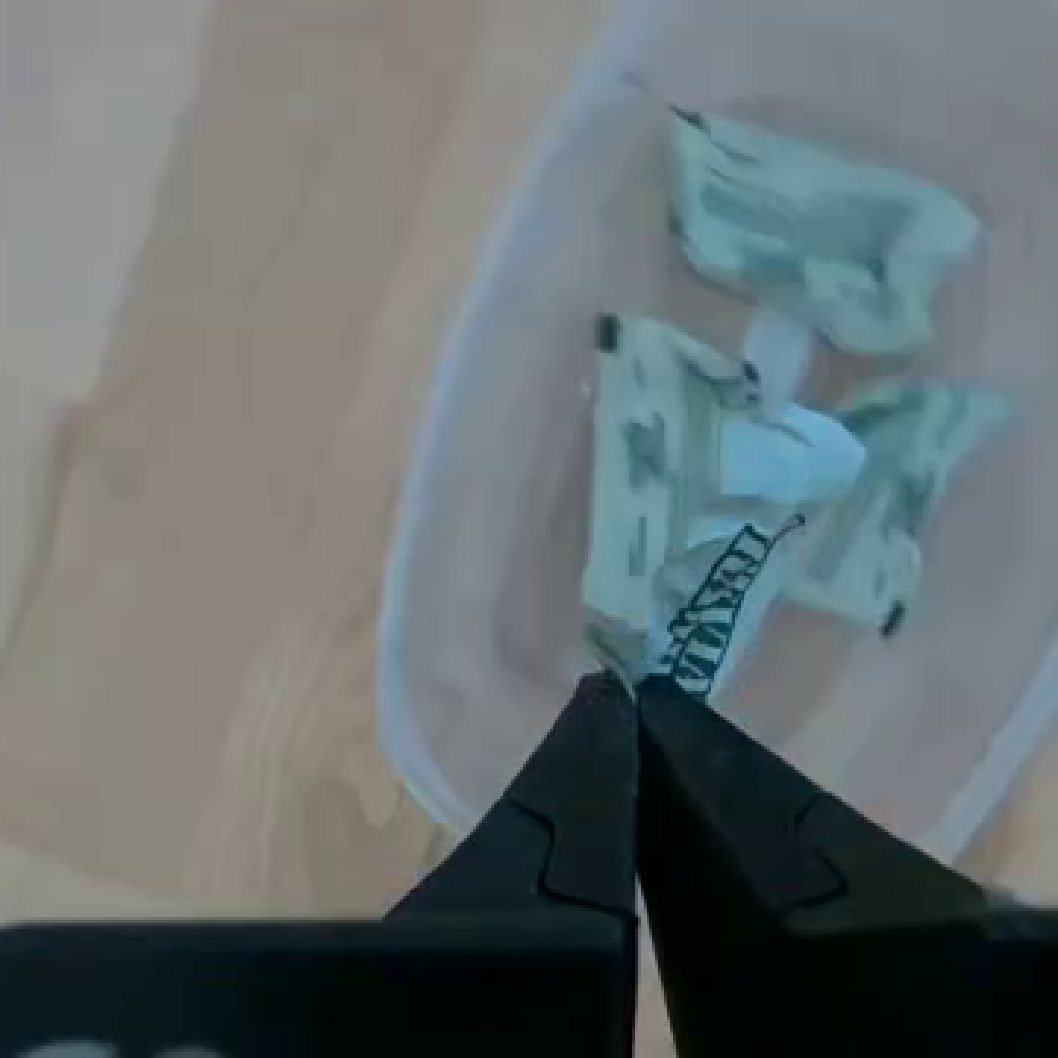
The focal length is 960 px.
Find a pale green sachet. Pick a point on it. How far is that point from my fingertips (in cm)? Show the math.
Where the fingertips would meet: pixel (619, 706), depth ≈ 11.0 cm
Pale green sachet: pixel (827, 233), depth ≈ 17.0 cm
Ahead = object depth − fingertip depth = 17.0 − 11.0 = 6.0 cm
Right of the fingertips ≈ 4.3 cm
Down from the fingertips ≈ -7.4 cm
Straight-line distance = √(ahead² + right² + down²) = √(6.0² + 4.3² + (-7.4)²) = 10.5 cm
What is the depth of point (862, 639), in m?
0.180
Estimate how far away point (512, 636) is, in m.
0.183
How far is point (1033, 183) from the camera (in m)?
0.169
